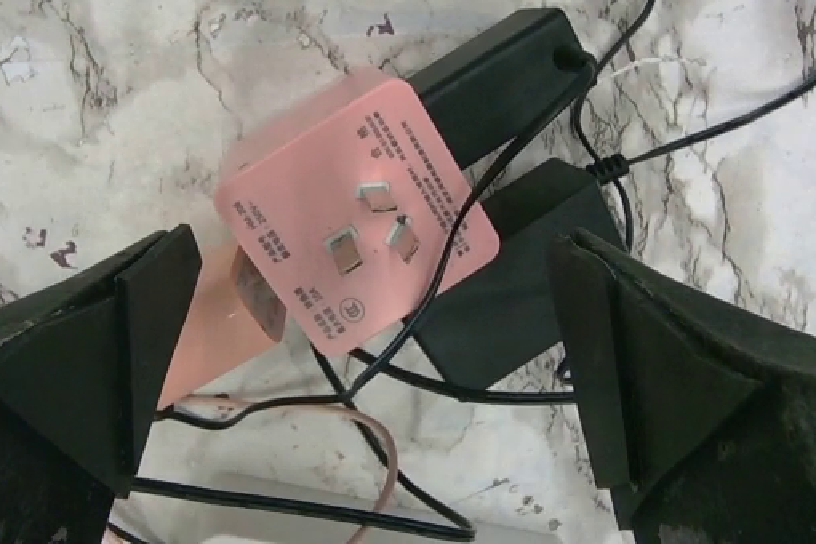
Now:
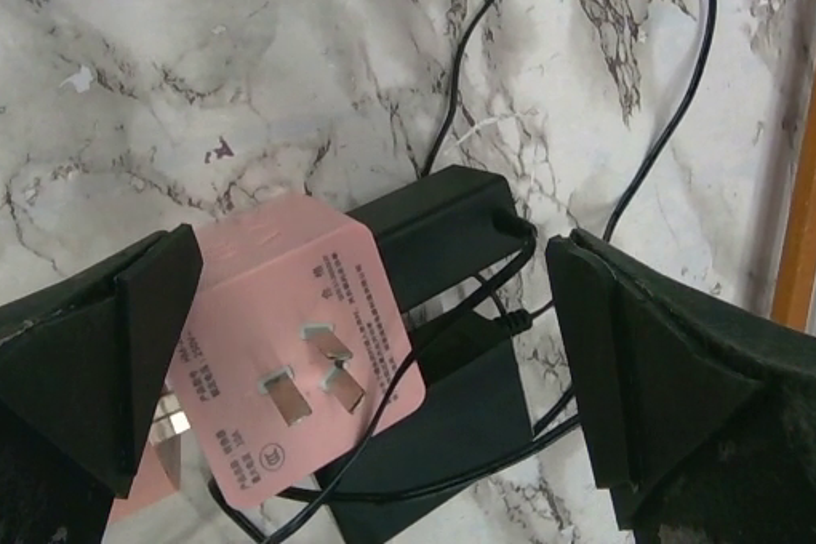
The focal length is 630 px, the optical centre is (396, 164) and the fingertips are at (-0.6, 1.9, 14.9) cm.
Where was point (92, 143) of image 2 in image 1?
out of view
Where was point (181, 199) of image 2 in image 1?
[338, 63]
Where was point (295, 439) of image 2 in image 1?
[370, 292]
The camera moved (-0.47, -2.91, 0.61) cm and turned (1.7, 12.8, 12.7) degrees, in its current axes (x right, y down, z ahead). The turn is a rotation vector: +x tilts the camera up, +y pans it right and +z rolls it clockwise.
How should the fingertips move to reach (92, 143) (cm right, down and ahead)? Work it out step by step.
In image 1: out of view, so can't triangulate
Estimated depth ≈ 18.9 cm
Right of the camera = (x − centre x) × depth / focal length = (92 − 396) × 18.9 / 630 = -9.1 cm
Down from the camera = (y − centre y) × depth / focal length = (143 − 164) × 18.9 / 630 = -0.6 cm
Offset = (right, down, depth) − fingertips = (-9.1, -0.6, 18.9) − (-0.6, 1.9, 14.9) = (-8.5, -2.5, 4.0) cm
Between the fingers? no
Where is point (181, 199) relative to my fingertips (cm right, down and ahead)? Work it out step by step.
In image 1: (338, 63)
Lens distortion: small
Without the rotation = (338, 63) rotated by (-1.7, -12.8, -12.7) degrees = (172, 109)
Shift in y = 109 − 199 = -90 px
Pixels from centre = 109 − 164 = -55 px
Depth = (focal length × move down − pixels from centre × move ahead) / shift = (630 × (-2.91) − (-55) × 0.61) / (-90) = (-1833.3 − (-33.55)) / (-90) = -1799.75 / (-90) = 20.0 cm
Right of the camera = (x − centre x) × depth / focal length = (181 − 396) × 20.0 / 630 = -6.8 cm
Down from the camera = (y − centre y) × depth / focal length = (199 − 164) × 20.0 / 630 = 1.1 cm
Offset = (right, down, depth) − fingertips = (-6.8, 1.1, 20.0) − (-0.6, 1.9, 14.9) = (-6.2, -0.8, 5.1) cm
Between the fingers? no
